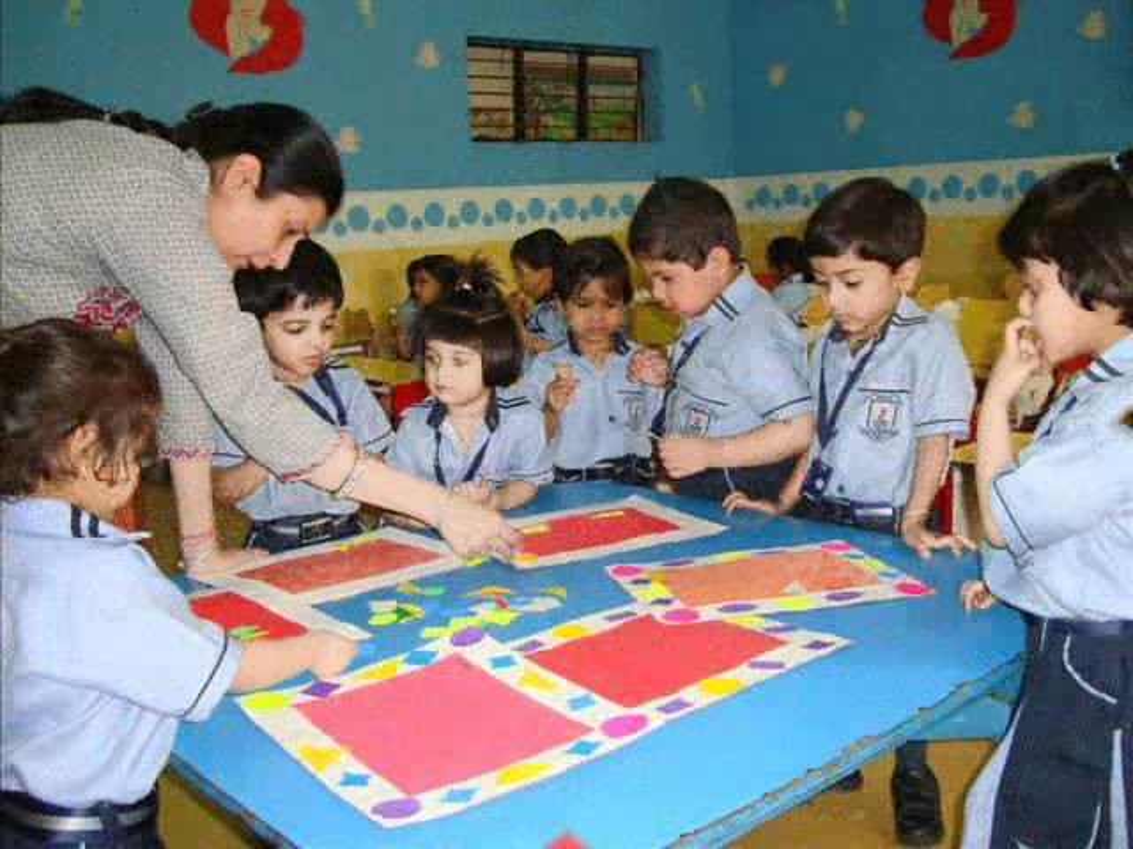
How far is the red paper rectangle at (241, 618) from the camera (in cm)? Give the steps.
Edges: (190, 599), (307, 631)
Physical span ≈ 16.8 cm
Span in the image = √((307 − 190)² + (631 − 599)²) = 121 px
Focal length ≈ 1050 px
Depth = focal length × physical span / span in the image = 1050 × 16.8 / 121 = 145.8 cm
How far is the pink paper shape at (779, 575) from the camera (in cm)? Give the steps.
Edges: (665, 588), (859, 565)
Physical span ≈ 28.1 cm
Span in the image = √((859 − 665)² + (588 − 565)²) = 195 px
Depth = focal length × physical span / span in the image = 1050 × 28.1 / 195 = 151.3 cm
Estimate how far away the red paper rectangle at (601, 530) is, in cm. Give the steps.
Edges: (522, 552), (679, 525)
Physical span ≈ 27.7 cm
Span in the image = √((679 − 522)² + (552 − 525)²) = 159 px
Depth = focal length × physical span / span in the image = 1050 × 27.7 / 159 = 182.9 cm
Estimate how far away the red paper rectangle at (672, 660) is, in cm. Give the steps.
Edges: (529, 657), (783, 641)
Physical span ≈ 29.9 cm
Span in the image = √((783 − 529)² + (657 − 641)²) = 255 px
Depth = focal length × physical span / span in the image = 1050 × 29.9 / 255 = 123.1 cm
